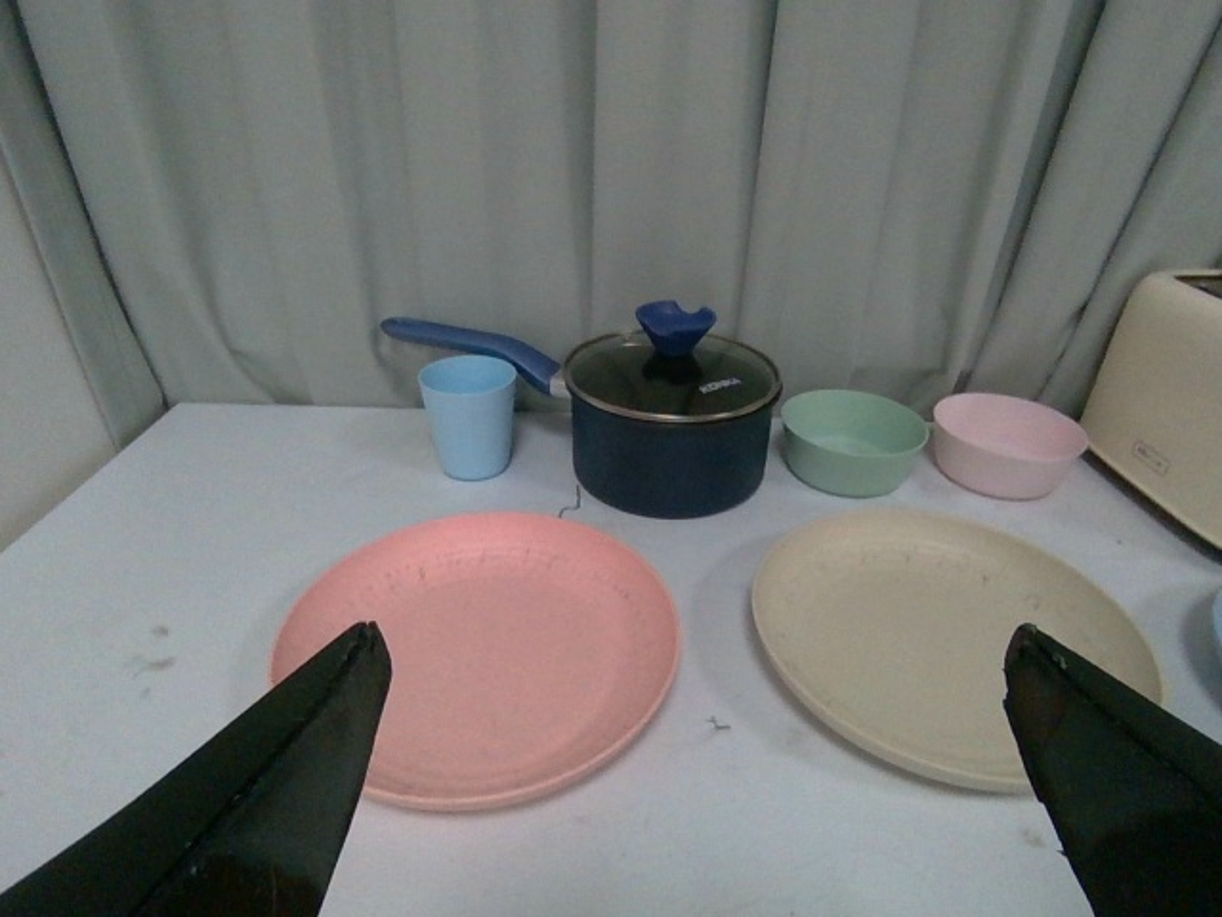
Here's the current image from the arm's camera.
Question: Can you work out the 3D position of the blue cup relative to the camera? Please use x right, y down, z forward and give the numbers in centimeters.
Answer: (-12.1, -6.6, 63.5)

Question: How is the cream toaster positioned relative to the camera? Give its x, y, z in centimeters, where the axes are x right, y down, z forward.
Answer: (42.8, -4.0, 59.6)

